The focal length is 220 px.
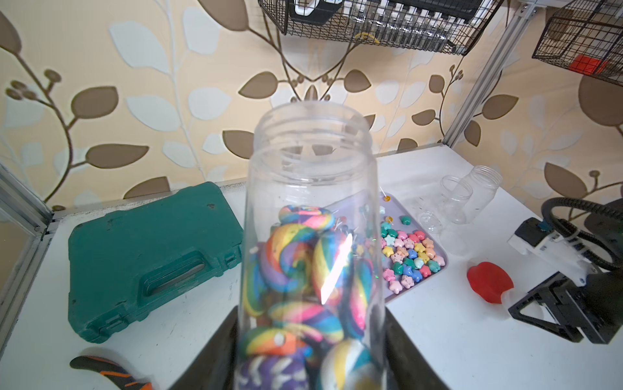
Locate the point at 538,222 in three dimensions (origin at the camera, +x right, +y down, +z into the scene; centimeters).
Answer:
(32.1, 3.7, 30.6)

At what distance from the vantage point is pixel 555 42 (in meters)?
0.491

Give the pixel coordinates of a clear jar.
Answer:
(310, 188)

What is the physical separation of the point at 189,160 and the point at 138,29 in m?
0.236

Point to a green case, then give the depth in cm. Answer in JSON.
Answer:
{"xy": [148, 257], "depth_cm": 34.8}

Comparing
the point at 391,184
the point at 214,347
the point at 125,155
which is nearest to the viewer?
the point at 214,347

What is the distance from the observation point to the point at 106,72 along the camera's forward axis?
1.176 ft

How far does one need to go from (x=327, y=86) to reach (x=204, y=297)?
488mm

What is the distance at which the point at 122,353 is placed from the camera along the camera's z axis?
30.8 centimetres

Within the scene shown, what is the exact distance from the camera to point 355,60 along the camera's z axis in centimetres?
51.2

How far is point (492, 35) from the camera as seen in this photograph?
61.9cm

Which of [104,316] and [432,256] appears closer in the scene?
[104,316]

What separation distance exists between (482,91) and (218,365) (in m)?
0.951

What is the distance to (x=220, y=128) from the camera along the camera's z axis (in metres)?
0.489

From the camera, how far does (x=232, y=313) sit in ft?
0.285

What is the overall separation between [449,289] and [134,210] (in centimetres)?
61.5

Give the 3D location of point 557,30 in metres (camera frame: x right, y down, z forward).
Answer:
(0.549, -0.340, 0.483)

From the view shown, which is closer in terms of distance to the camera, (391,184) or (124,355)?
(124,355)

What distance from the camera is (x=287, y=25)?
0.300 metres
